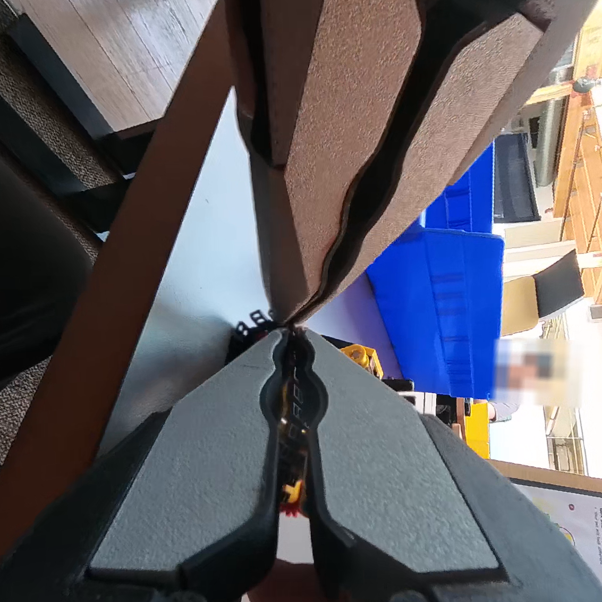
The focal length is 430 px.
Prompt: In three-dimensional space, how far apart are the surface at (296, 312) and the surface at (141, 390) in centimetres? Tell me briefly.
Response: Somewhere around 5.7 cm.

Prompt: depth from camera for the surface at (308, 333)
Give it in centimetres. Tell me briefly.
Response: 12.8 cm, roughly.

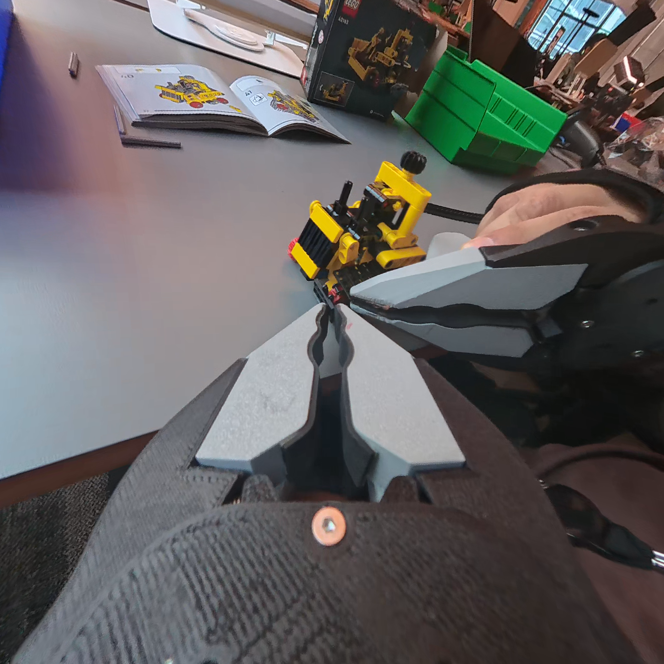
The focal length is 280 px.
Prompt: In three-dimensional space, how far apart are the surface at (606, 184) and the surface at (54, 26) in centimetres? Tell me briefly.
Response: Somewhere around 48.0 cm.

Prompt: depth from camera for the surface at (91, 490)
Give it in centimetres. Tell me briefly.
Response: 62.6 cm, roughly.

